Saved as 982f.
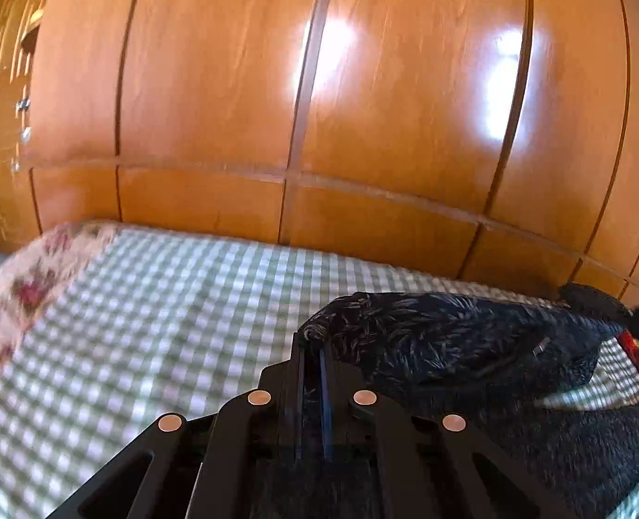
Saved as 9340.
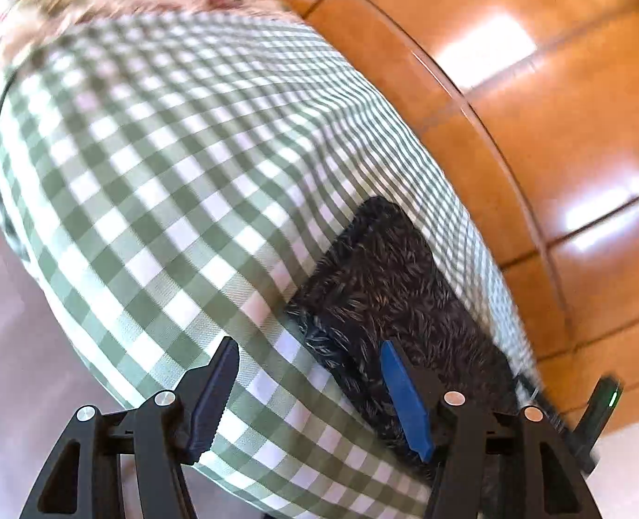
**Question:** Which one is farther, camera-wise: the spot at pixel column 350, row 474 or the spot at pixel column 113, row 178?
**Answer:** spot at pixel column 350, row 474

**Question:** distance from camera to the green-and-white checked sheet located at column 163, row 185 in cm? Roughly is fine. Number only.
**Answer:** 14

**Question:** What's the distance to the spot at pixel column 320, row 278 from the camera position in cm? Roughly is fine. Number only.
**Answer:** 18

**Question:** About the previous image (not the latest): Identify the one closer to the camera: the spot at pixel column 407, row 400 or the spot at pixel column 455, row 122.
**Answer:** spot at pixel column 407, row 400

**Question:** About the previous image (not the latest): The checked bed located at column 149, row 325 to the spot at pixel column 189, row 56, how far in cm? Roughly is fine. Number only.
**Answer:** 44

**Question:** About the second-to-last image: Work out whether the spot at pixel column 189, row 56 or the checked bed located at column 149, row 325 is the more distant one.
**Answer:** spot at pixel column 189, row 56

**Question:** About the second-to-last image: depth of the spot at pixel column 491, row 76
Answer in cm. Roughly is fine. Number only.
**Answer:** 36

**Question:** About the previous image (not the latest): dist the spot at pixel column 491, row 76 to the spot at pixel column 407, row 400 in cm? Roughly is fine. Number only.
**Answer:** 53

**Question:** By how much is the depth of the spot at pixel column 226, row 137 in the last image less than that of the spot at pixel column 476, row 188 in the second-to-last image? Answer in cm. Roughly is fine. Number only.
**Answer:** 29

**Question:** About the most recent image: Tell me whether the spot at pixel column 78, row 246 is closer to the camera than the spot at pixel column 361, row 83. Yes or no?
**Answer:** Yes

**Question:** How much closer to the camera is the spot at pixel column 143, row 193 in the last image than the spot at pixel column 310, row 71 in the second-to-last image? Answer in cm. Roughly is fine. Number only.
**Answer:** 26

